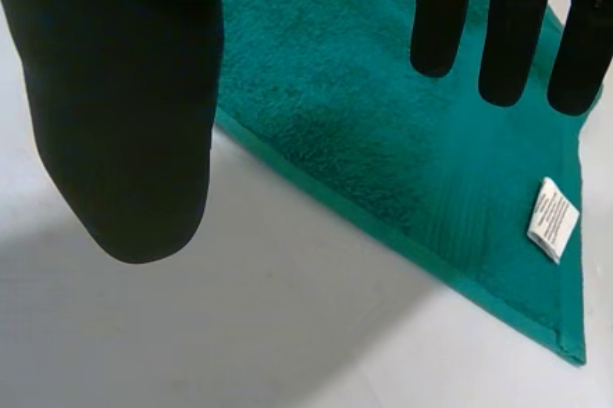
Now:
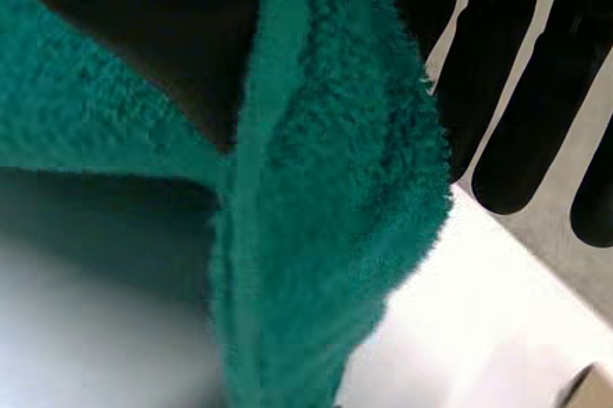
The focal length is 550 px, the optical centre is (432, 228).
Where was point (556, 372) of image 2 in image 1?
out of view
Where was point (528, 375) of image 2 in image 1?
out of view
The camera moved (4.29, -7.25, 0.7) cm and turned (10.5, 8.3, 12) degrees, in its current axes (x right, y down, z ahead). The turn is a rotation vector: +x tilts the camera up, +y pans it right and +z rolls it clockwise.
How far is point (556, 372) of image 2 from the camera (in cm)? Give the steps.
Same point in image 1: out of view, so can't triangulate
Estimated depth ≈ 45.0 cm
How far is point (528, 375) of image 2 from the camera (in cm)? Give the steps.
Same point in image 1: out of view, so can't triangulate
Estimated depth ≈ 42.1 cm
